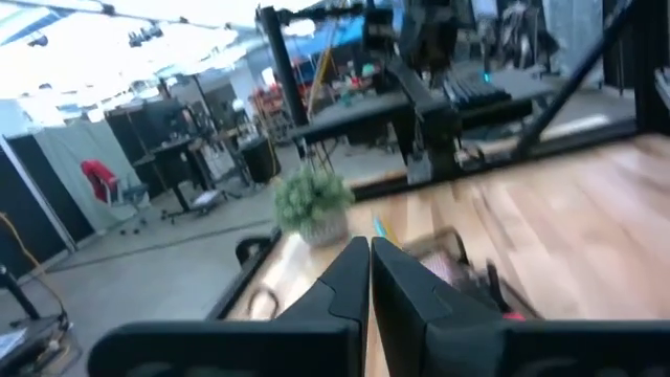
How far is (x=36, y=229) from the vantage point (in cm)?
369.2

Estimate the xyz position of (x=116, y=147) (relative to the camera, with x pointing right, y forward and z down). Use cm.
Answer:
(-290.1, 440.7, -59.1)

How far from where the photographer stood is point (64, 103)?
4043mm

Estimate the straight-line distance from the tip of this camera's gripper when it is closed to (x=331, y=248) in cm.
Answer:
51.9

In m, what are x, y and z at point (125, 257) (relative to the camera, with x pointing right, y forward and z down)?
(-2.453, 3.875, 0.748)

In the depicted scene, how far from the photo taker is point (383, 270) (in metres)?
0.083

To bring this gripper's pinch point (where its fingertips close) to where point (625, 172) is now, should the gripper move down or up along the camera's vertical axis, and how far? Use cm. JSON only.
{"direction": "up", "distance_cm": 5.0}

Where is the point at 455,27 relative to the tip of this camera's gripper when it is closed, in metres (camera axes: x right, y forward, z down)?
(0.148, 0.341, -0.239)

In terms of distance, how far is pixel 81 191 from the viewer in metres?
4.170

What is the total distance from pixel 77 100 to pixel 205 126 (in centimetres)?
152.3

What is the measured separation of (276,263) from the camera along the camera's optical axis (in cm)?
65.5

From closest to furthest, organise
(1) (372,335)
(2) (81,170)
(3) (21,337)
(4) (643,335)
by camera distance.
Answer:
(4) (643,335) < (1) (372,335) < (3) (21,337) < (2) (81,170)

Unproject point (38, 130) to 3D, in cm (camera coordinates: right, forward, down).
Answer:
(-348.7, 390.1, -71.9)

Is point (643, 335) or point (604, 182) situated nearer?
point (643, 335)

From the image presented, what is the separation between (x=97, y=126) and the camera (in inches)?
168.75

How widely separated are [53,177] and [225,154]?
199.2 cm

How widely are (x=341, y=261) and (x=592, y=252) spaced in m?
0.422

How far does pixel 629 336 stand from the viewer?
3.5 cm

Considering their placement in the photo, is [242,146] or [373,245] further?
[242,146]

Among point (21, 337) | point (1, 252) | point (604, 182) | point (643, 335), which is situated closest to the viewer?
point (643, 335)

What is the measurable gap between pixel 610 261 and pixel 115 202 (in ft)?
16.900

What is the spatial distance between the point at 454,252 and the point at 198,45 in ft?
15.314

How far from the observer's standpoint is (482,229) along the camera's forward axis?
513mm

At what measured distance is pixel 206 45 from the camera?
427.9 cm

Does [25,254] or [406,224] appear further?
[25,254]

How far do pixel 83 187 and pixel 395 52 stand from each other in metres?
4.927

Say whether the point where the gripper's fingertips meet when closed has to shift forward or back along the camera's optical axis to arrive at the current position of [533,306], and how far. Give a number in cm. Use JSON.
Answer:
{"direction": "forward", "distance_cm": 23.8}
